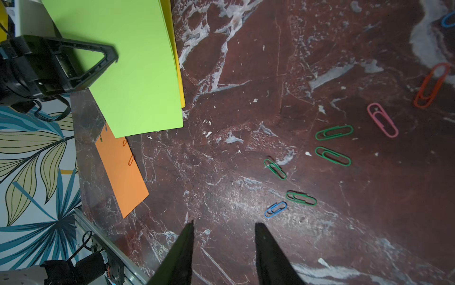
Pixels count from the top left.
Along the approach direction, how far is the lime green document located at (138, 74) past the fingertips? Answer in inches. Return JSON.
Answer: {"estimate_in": 7.9}
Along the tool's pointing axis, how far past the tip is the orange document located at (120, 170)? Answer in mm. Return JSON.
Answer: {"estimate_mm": 247}
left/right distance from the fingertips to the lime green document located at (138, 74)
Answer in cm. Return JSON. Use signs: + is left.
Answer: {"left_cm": 13.4}
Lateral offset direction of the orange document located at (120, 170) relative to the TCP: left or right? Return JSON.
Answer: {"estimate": "left"}
